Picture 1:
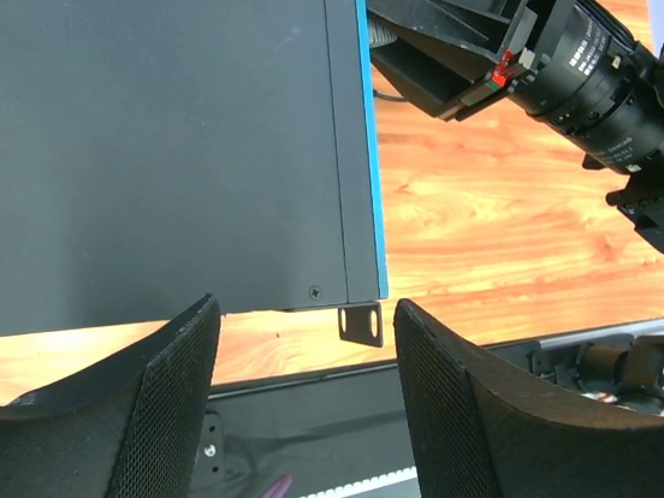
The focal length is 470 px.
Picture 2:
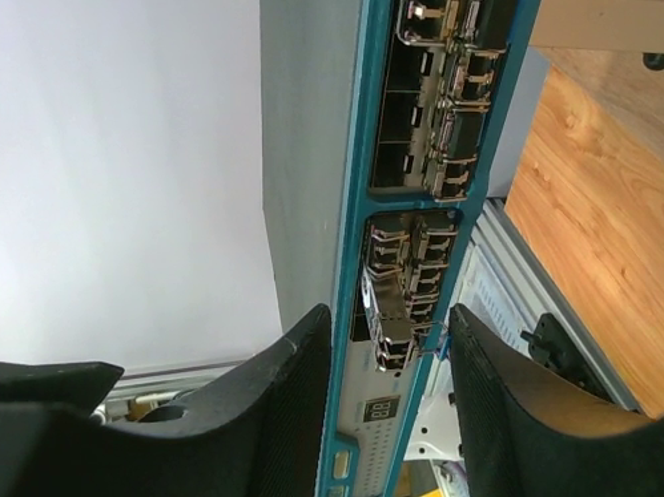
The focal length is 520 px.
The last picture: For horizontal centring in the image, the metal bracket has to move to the left.
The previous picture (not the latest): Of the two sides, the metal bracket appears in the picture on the left.
